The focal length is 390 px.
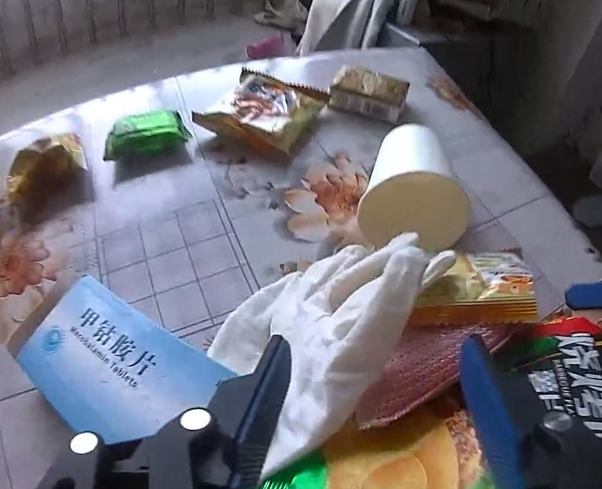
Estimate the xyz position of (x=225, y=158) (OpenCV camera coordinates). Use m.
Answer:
(-0.065, -0.072, 0.322)

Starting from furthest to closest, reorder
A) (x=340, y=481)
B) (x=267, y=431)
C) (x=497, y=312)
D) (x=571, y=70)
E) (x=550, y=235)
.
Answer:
1. (x=571, y=70)
2. (x=550, y=235)
3. (x=497, y=312)
4. (x=340, y=481)
5. (x=267, y=431)

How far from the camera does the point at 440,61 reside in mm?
771

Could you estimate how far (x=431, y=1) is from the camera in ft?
2.65

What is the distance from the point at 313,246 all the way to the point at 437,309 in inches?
4.94

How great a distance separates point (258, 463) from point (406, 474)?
0.07 meters

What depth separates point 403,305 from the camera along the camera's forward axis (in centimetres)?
13.3

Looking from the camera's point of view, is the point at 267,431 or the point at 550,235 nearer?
the point at 267,431

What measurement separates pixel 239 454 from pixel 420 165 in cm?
20.4

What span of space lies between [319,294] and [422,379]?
0.06m

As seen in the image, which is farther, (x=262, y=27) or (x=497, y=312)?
(x=262, y=27)

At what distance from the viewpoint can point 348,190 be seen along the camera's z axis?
308 millimetres

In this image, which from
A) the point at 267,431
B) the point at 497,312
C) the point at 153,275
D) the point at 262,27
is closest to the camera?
the point at 267,431

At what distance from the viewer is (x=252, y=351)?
0.22m

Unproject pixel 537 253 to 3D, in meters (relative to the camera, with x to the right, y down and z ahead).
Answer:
(0.193, 0.007, 0.280)

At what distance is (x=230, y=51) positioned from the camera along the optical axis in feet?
4.78

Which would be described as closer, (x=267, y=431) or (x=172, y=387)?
(x=267, y=431)

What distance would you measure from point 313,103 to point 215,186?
0.427 feet

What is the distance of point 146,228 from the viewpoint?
0.887ft

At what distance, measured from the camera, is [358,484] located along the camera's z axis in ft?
0.39

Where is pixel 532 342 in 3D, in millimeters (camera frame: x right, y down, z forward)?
(113, 49, 165)

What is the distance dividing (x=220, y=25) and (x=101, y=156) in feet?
5.38

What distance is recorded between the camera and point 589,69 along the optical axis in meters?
0.95
